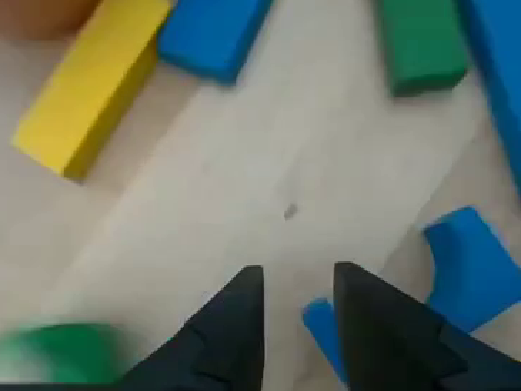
[INFO] gripper approach offset of the green block at (423, 42) (inches): 2.8
[INFO] Up/down (gripper camera) from the gripper axis to the green block at (423, 42): up
[INFO] side shift to align with the green block at (423, 42) (inches; count right as positive): +1.9
